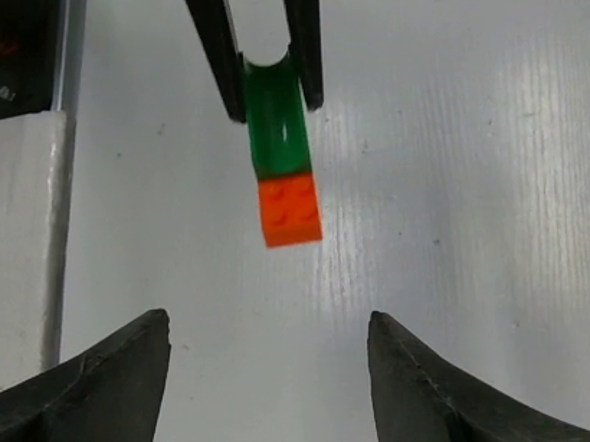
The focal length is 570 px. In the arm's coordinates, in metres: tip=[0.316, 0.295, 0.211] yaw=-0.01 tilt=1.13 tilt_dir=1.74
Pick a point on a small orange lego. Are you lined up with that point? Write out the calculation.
Small orange lego: pixel (289, 208)
Going straight down, the gripper lands at: (402, 355)
Gap right in the picture ≈ 0.008 m (as if seen from straight overhead; perspective puts the point's pixel left of the landing spot)
Gap up in the picture ≈ 0.031 m
Picture right, in the arm's axes = (cos(yaw), sin(yaw)) = (cos(-0.01), sin(-0.01)) = (1.000, -0.010)
Picture up, in the arm's axes = (-sin(yaw), cos(yaw)) = (0.010, 1.000)
Move = gap right × picture right + gap up × picture up = 0.008 × (1.000, -0.010) + 0.031 × (0.010, 1.000) = (0.008, 0.031) m
Target = tip + move = (0.316, 0.295) + (0.008, 0.031) = (0.324, 0.326) m
Length of the move = √(0.008² + 0.031²) = 0.032 m
Lined up (within 0.02 m)? 0.032 ≥ 0.02, so no
